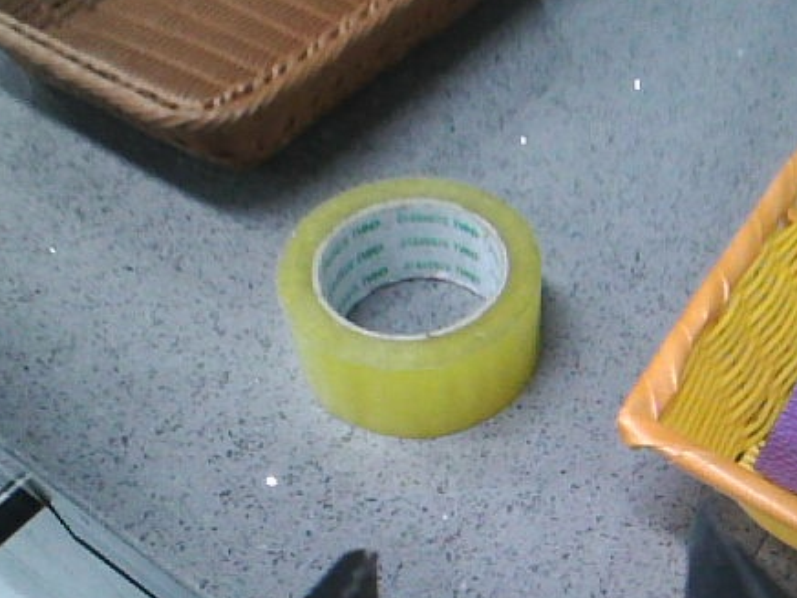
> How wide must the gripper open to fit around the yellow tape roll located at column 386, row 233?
10.3 cm.
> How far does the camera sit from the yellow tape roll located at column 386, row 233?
40.8 cm.
